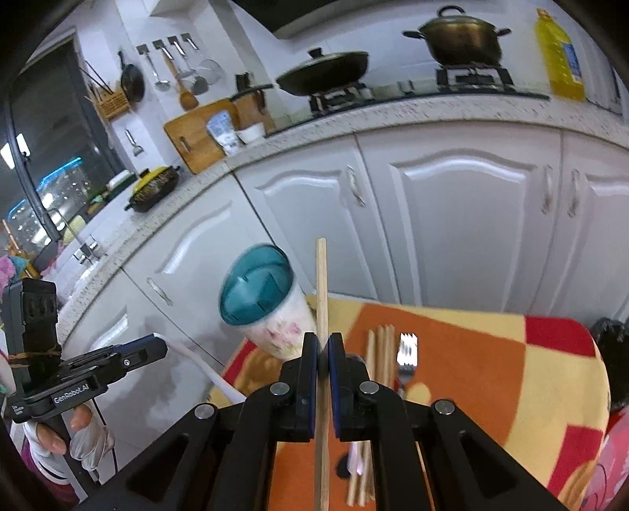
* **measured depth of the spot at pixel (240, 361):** 398 millimetres
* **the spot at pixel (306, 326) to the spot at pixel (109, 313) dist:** 540 millimetres
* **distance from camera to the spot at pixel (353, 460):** 219 millimetres
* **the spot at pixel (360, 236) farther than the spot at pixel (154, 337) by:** 509 millimetres
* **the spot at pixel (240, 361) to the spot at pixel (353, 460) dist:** 260 millimetres
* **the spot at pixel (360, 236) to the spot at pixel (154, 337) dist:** 596 millimetres
